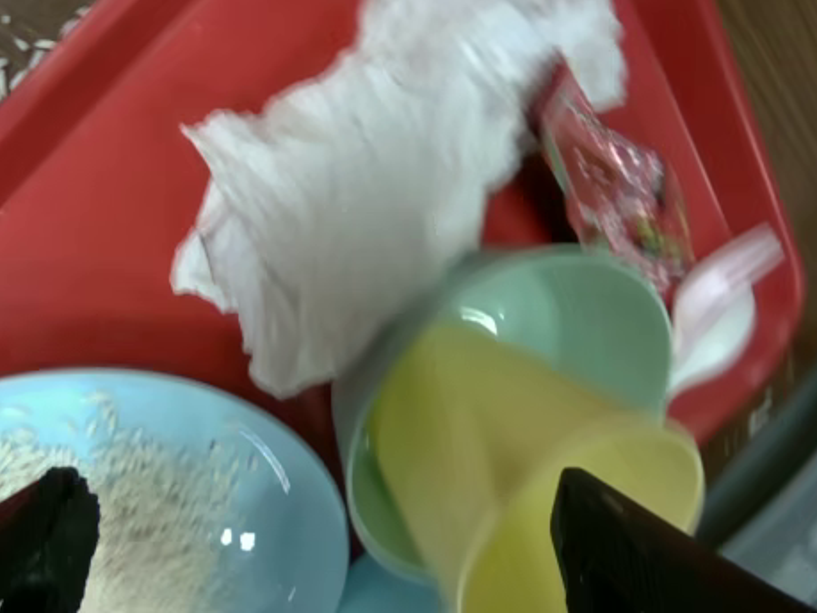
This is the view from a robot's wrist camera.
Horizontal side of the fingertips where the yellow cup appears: right
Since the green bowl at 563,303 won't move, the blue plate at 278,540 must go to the right in the image to meet it.
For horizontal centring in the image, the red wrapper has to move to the left.
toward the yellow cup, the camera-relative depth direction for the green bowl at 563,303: closer
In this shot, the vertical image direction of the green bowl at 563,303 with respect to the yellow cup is up.
